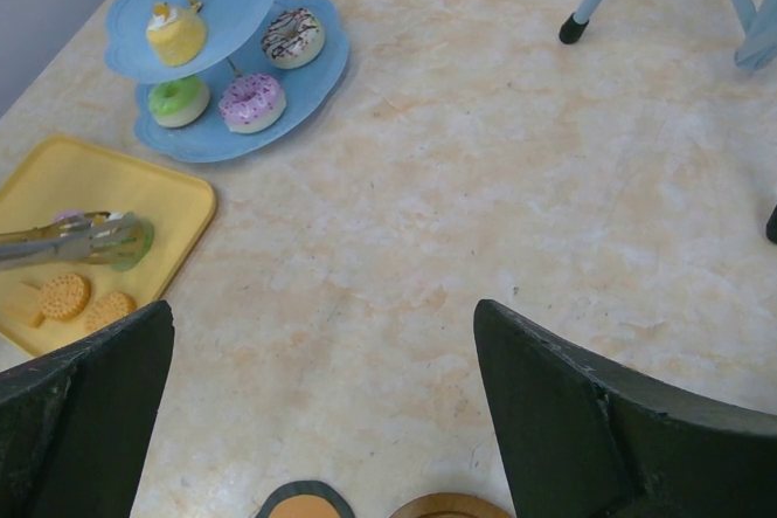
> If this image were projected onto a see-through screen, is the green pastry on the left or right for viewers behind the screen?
right
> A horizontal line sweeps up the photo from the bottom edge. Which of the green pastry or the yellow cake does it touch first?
the green pastry
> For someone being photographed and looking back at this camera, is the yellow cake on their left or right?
right
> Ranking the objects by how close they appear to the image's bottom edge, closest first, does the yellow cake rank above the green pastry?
no
